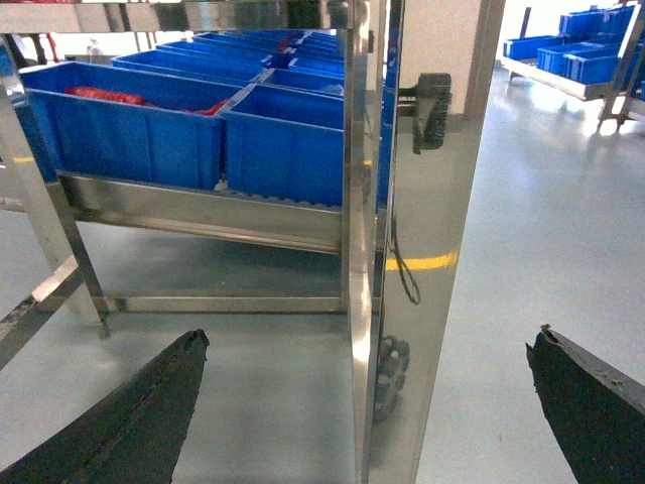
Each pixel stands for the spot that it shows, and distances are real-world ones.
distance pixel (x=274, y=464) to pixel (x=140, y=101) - 37.3 in.
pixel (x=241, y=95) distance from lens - 37.4 in.
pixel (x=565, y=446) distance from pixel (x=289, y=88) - 45.9 in.
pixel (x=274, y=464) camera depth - 26.3 in.
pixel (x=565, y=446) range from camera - 3.4 in.
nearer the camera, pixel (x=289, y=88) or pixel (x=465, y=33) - Pixel (x=465, y=33).
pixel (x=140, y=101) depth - 42.0 in.
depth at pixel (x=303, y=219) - 34.2 in.
